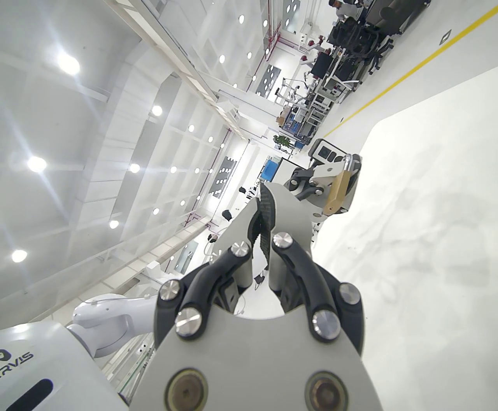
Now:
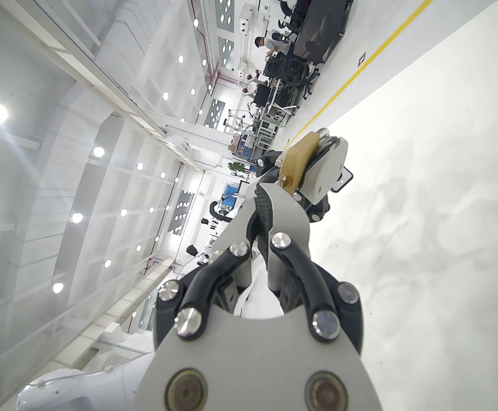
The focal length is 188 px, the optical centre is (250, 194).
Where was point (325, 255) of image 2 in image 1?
[345, 242]
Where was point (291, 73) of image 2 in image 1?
[360, 42]
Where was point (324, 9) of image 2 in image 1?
out of view
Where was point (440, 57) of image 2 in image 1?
out of view
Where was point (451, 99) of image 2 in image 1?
out of view
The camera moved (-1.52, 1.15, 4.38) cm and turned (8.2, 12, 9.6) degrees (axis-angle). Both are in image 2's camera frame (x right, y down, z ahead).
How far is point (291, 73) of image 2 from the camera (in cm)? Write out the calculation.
Match in image 1: (360, 42)
Lens distortion: too large to triangulate
Estimated depth: about 392.8 cm
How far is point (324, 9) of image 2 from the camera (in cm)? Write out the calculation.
Match in image 1: out of view, so can't triangulate
Estimated depth: about 285.5 cm
